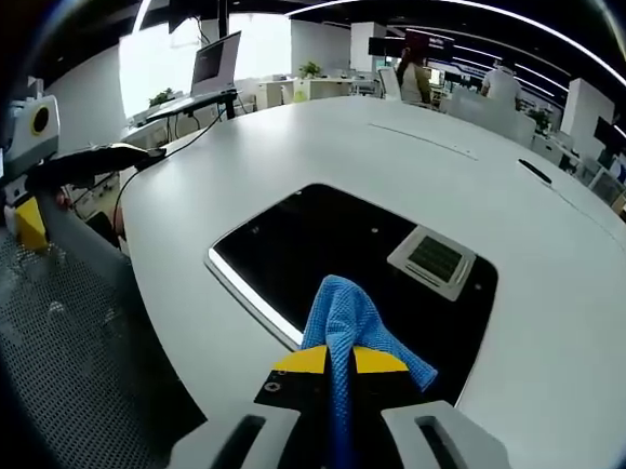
The blue textured cleaning cloth at 349,320 and the surface at 424,285 sit about 8 cm from each other.
Between the blue textured cleaning cloth at 349,320 and the surface at 335,86, the nearer to the camera turns out to be the blue textured cleaning cloth at 349,320.
Measured from the camera, the surface at 237,77 is 376 cm away.
The distance between the lens and the surface at 347,322 is 11 cm.
From the camera's viewpoint, the closer of the surface at 424,285 and the surface at 391,67 is the surface at 424,285.
The Euclidean distance from the surface at 335,86 to the surface at 257,229 measures 440 cm.
The camera sees the surface at 210,326 at a depth of 14 cm.
